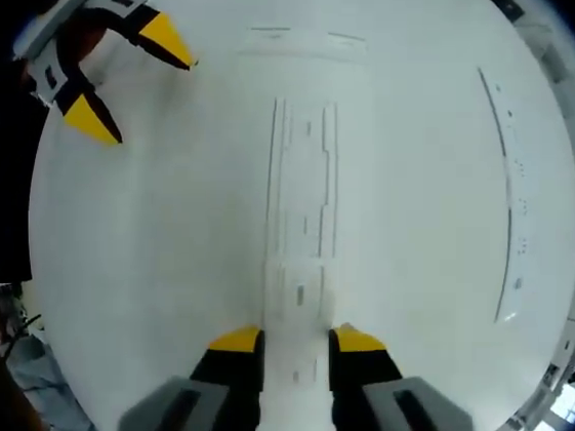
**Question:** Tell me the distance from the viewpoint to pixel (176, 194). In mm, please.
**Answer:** 121 millimetres.

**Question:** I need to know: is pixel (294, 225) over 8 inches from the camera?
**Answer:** No.

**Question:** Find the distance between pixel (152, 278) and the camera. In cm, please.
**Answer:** 11.8 centimetres.

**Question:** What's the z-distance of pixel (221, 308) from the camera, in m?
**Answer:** 0.118 metres.

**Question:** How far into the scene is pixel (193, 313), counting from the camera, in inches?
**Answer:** 4.6 inches.

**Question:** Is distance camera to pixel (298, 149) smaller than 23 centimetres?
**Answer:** Yes.

